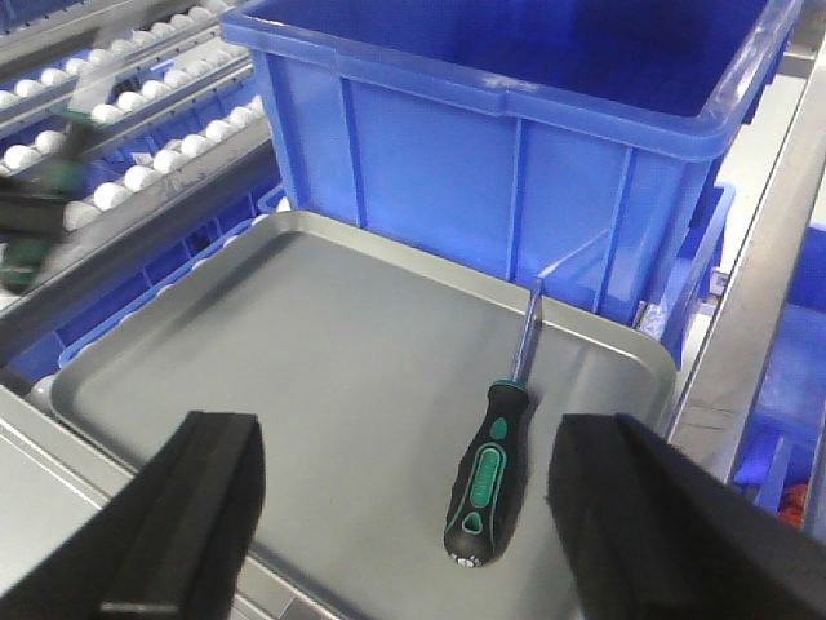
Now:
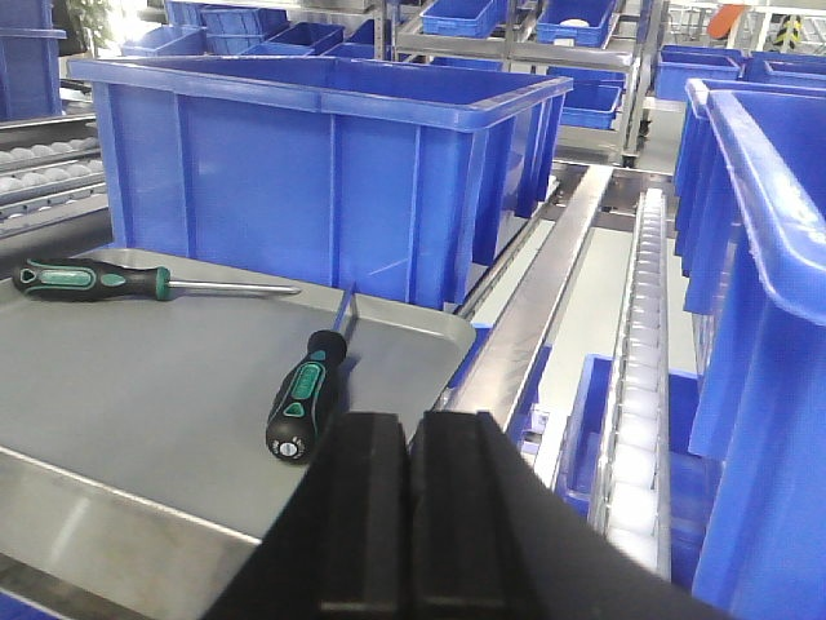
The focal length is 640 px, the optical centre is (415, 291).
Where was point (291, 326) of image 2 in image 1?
[471, 330]
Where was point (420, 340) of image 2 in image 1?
[606, 362]
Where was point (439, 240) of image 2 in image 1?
[640, 257]
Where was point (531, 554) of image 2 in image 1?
on the gripper
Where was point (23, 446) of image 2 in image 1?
hidden
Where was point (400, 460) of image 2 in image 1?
on the gripper
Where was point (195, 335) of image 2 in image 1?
[372, 344]
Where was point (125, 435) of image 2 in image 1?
[320, 501]
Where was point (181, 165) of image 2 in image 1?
[347, 141]
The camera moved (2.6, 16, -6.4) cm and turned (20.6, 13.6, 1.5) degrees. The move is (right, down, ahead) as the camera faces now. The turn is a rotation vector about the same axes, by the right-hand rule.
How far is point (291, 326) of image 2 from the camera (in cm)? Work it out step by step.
Same point in image 1: (471, 330)
Lens distortion: small
Corrected for the turn = (471, 330) rotated by (-20.6, -13.6, -1.5) degrees = (319, 580)
Shift in y = 580 - 326 = 254 px
Pixels from centre = 580 - 291 = 289 px
Depth = (focal length * move down - pixels from centre * move ahead) / shift = (640 * 16 - 289 * (-6.4)) / 254 = (10240 - (-1849.6)) / 254 = 12089.6 / 254 = 47.6 cm
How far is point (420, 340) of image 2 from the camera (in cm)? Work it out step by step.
Same point in image 1: (606, 362)
Lens distortion: small
Corrected for the turn = (606, 362) rotated by (-20.6, -13.6, -1.5) degrees = (464, 604)
Shift in y = 604 - 340 = 264 px
Pixels from centre = 604 - 291 = 313 px
Depth = (focal length * move down - pixels from centre * move ahead) / shift = (640 * 16 - 313 * (-6.4)) / 264 = (10240 - (-2003.2)) / 264 = 12243.2 / 264 = 46.4 cm
